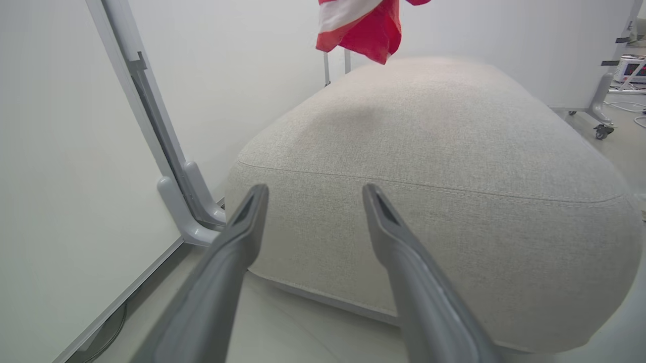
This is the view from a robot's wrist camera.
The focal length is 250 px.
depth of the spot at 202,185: 67.2 centimetres.
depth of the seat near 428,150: 31.3 centimetres.
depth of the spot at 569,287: 24.6 centimetres.
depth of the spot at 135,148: 50.0 centimetres.
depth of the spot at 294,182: 34.5 centimetres.
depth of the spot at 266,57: 89.5 centimetres.
